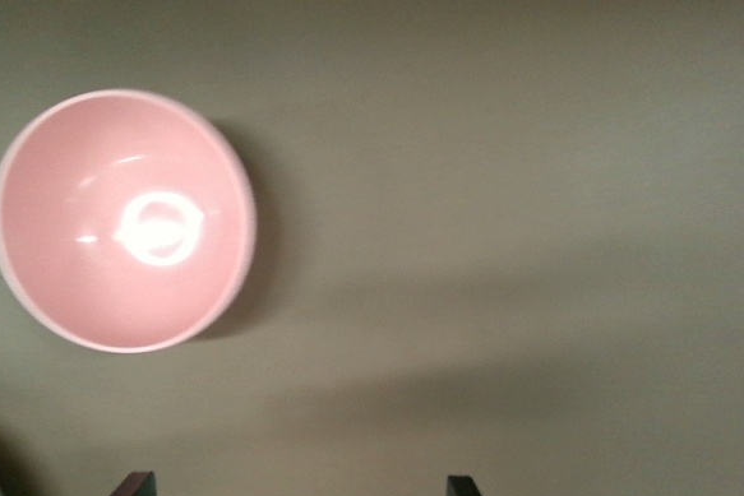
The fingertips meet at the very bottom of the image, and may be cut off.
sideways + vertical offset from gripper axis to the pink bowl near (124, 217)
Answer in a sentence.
The lateral and vertical move bringing the gripper in line with the pink bowl near (124, 217) is 12cm to the left and 10cm up.
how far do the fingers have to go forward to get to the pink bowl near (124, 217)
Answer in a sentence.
The approach-axis offset between the TCP and the pink bowl near (124, 217) is 15cm.
